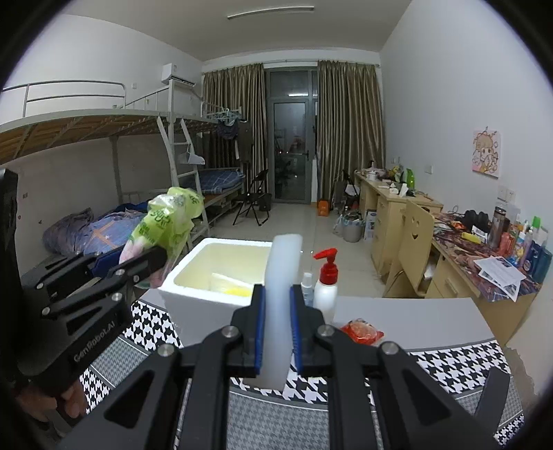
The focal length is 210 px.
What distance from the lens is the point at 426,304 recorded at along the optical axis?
42.5cm

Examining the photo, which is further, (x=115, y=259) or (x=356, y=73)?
(x=356, y=73)

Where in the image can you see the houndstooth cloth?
[446, 367]

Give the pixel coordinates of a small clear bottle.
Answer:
(306, 282)

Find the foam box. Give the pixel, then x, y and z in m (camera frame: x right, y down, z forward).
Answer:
[207, 298], at (-0.089, 0.080, 0.256)

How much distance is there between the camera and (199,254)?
375 mm

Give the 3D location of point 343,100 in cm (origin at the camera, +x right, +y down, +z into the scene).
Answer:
(112.9, -230.1, 293.8)

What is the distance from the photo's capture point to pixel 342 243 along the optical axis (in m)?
2.459

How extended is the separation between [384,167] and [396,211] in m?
2.126

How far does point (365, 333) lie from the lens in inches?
13.71

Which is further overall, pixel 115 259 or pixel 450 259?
pixel 450 259

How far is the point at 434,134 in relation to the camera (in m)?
1.443

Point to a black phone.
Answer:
[494, 391]

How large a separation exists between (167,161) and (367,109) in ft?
11.263

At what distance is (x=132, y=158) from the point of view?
2164 millimetres

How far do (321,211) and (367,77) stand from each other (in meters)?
2.605

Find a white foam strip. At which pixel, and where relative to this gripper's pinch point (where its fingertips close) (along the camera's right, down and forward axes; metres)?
(282, 298), offset (0.002, 0.000, -0.010)

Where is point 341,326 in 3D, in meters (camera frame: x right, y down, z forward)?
(0.135, 0.189, 0.400)

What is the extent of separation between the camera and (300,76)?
10.043 feet

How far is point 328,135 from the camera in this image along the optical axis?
325.9 cm

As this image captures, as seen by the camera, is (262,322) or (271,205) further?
(271,205)

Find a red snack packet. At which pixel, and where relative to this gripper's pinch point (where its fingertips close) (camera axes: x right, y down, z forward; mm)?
(361, 331), offset (162, 146, 227)

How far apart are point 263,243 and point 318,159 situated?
344.9 cm
